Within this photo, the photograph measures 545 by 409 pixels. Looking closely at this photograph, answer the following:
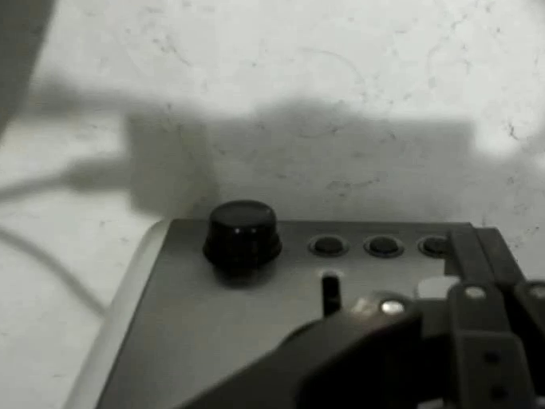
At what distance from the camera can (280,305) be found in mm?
203

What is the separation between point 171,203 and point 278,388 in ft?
0.62

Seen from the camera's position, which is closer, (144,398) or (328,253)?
(144,398)

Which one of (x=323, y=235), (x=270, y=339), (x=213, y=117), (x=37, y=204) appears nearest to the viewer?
(x=270, y=339)

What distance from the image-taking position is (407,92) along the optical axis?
249 millimetres

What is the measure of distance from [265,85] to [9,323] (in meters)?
0.18

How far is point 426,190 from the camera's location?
0.888 feet

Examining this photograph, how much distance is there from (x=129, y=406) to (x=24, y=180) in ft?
0.48

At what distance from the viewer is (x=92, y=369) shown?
0.591 ft

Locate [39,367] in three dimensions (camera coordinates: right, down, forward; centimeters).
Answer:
(-11.8, 8.5, 32.6)

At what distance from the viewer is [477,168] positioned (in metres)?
0.26

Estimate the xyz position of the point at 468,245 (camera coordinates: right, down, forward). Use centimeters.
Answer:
(5.1, 1.1, 14.8)

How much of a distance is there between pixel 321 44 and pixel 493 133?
0.09m

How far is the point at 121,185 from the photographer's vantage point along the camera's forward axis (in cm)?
27.5

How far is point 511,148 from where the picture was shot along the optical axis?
0.850ft

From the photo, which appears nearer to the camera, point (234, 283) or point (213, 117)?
point (234, 283)

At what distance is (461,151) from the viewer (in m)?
0.26
